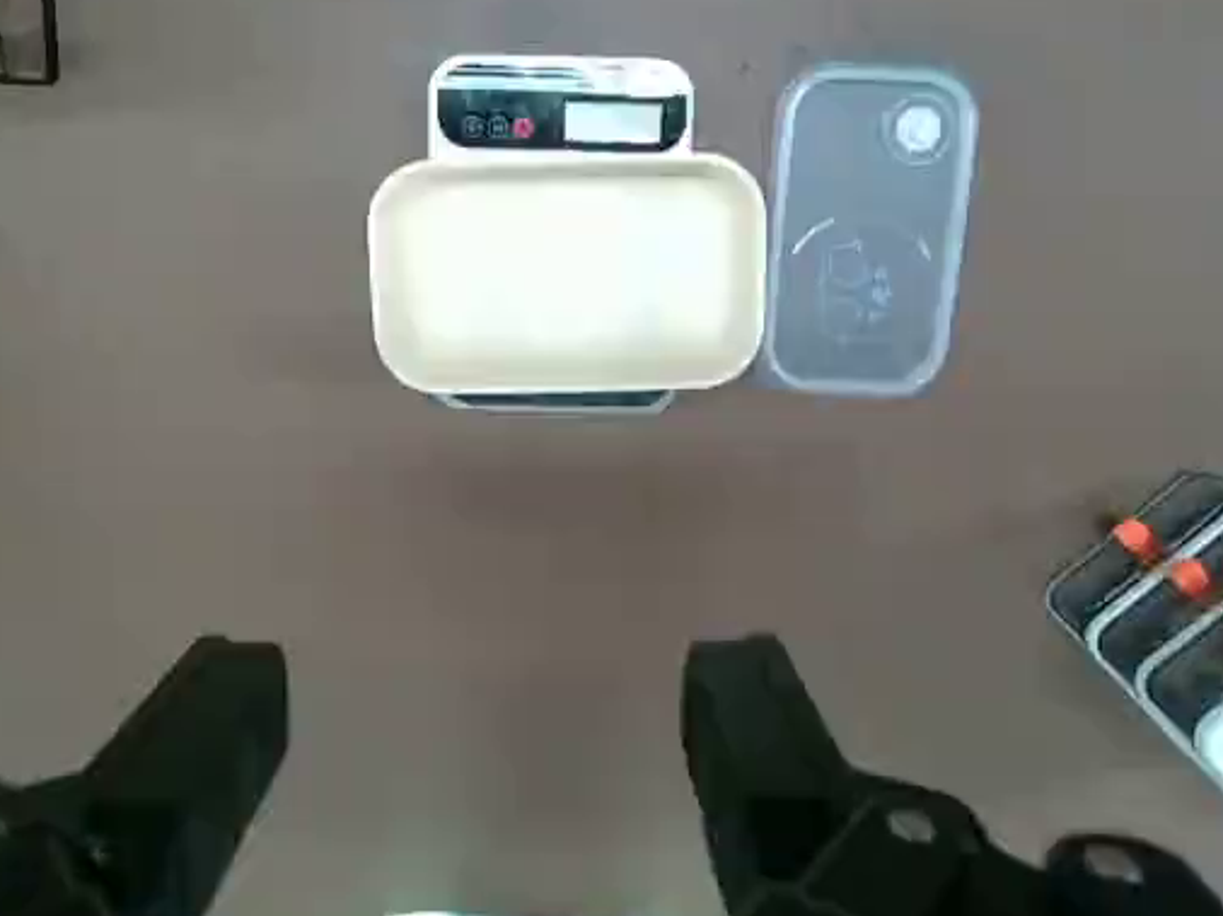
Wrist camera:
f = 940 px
The length of the cream tray at (x=569, y=264) is what, in centimeters? Answer: 19.9cm
In the real world, how wide is the cream tray at (x=569, y=264), in centimeters? Answer: 12.9cm
Give the depth of the cream tray at (x=569, y=264) relative to the camera. Use centimeters. Answer: 51.9cm
Give me the depth of the scale at (x=564, y=124). Use centimeters. Answer: 52.7cm
